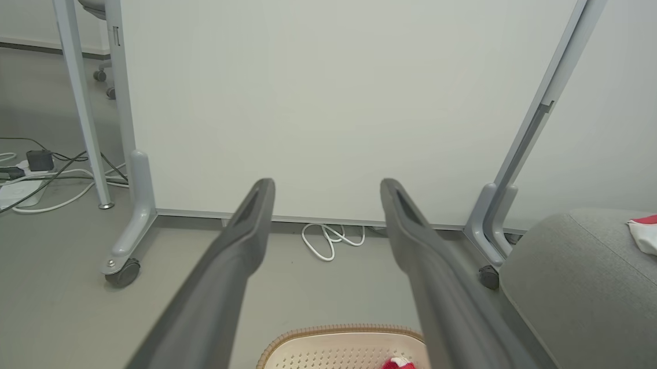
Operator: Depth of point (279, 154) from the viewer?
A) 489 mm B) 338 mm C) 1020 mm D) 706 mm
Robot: D) 706 mm
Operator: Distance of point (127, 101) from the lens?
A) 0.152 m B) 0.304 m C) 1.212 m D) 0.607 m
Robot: D) 0.607 m
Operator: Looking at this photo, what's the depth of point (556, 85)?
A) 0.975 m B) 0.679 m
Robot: B) 0.679 m
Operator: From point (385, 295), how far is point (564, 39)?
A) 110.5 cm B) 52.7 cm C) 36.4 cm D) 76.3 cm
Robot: D) 76.3 cm
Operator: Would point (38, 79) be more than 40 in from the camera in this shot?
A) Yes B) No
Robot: A) Yes
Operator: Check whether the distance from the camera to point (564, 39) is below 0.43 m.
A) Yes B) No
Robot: B) No
